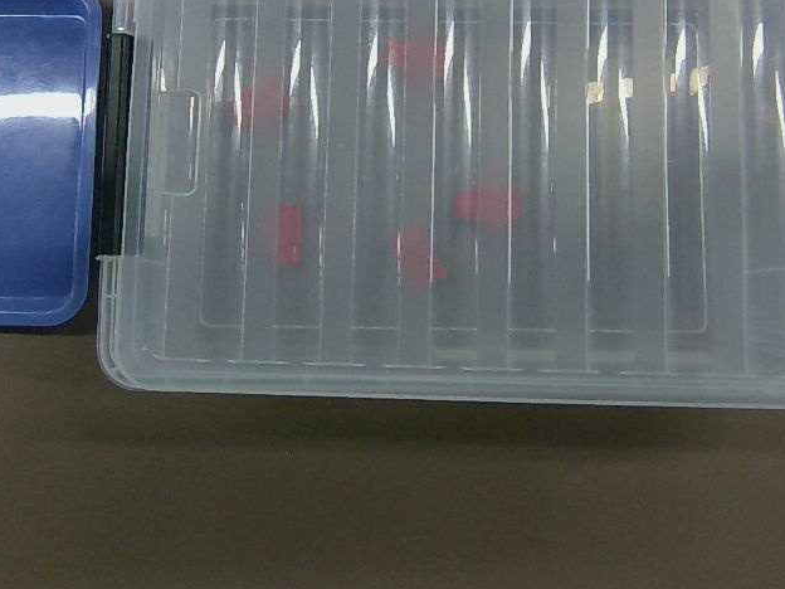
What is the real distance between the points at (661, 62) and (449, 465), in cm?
42.4
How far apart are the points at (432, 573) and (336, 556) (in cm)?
9.1
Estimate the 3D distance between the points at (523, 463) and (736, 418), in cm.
21.1
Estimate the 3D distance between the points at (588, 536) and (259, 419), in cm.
33.1
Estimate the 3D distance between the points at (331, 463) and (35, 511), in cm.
28.3
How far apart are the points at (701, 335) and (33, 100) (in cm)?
65.3
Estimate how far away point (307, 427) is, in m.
0.832
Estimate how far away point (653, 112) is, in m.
0.681
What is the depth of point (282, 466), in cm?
82.4
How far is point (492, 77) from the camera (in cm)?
69.2
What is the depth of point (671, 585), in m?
0.812
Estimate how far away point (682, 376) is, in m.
0.659
